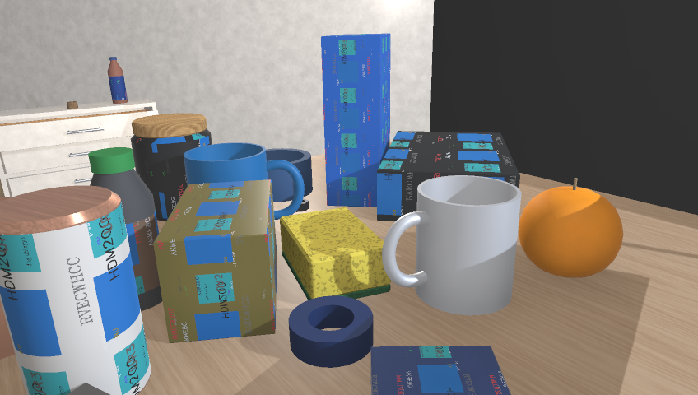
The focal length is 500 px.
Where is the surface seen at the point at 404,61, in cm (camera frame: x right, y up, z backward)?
(31.5, 77.4, -282.8)

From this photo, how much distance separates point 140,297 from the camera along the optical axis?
1.268 feet

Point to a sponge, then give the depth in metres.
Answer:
(333,254), 0.386 metres

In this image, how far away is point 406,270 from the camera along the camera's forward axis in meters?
0.446

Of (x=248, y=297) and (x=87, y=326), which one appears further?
(x=248, y=297)

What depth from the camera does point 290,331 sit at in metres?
0.331

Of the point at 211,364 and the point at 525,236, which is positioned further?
the point at 525,236

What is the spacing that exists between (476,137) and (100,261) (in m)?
0.546

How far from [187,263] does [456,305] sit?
0.646ft

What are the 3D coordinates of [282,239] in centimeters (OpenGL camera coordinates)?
(-6.2, -3.9, -46.5)

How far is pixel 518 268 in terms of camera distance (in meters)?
0.445

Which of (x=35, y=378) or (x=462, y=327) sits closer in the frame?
(x=35, y=378)

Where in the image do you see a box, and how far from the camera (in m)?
(355, 115), 0.572 m

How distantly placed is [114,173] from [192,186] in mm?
83

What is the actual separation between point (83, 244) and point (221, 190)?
0.585 feet

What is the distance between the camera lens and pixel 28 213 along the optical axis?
24.9 centimetres

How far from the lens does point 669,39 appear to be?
0.652 metres

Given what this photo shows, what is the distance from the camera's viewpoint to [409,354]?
11.35 inches

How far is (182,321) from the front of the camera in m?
0.344
